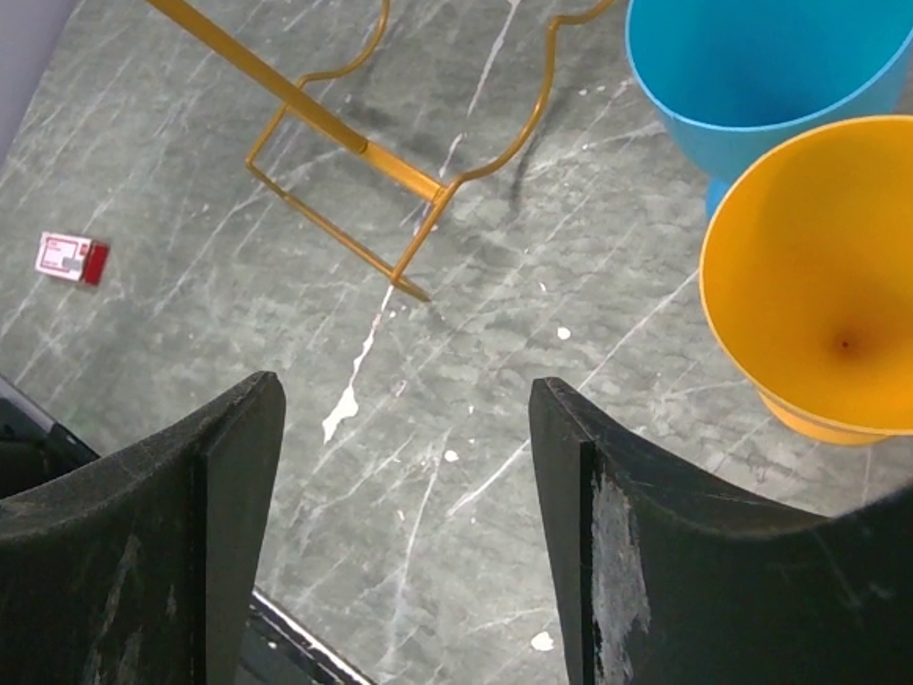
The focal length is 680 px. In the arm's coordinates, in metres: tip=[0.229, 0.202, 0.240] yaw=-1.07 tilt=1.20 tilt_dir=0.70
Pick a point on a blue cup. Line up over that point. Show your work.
Blue cup: at (773, 13)
Going straight down, the gripper lands at: (628, 454)
Gap right in the image ≈ 0.088 m
Gap up in the image ≈ 0.149 m
Image right, in the arm's axes = (cos(yaw), sin(yaw)) = (cos(-1.07), sin(-1.07)) = (0.480, -0.877)
Image up, in the arm's axes = (-sin(yaw), cos(yaw)) = (0.877, 0.480)
Move = gap right × image right + gap up × image up = 0.088 × (0.480, -0.877) + 0.149 × (0.877, 0.480) = (0.173, -0.006) m
Target = tip + move = (0.229, 0.202) + (0.173, -0.006) = (0.402, 0.196) m
Length of the move = √(0.173² + (-0.006)²) = 0.173 m
Already lined up (within 0.02 m)? 0.173 ≥ 0.02, so no
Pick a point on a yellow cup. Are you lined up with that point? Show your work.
Yellow cup: at (893, 249)
Going straight down, the gripper lands at: (628, 454)
Gap right in the image ≈ 0.112 m
Gap up in the image ≈ 0.056 m
Image right, in the arm's axes = (cos(yaw), sin(yaw)) = (cos(-1.07), sin(-1.07)) = (0.480, -0.877)
Image up, in the arm's axes = (-sin(yaw), cos(yaw)) = (0.877, 0.480)
Move = gap right × image right + gap up × image up = 0.112 × (0.480, -0.877) + 0.056 × (0.877, 0.480) = (0.103, -0.071) m
Target = tip + move = (0.229, 0.202) + (0.103, -0.071) = (0.332, 0.131) m
Length of the move = √(0.103² + (-0.071)²) = 0.125 m
Lined up (within 0.02 m)? 0.125 ≥ 0.02, so no
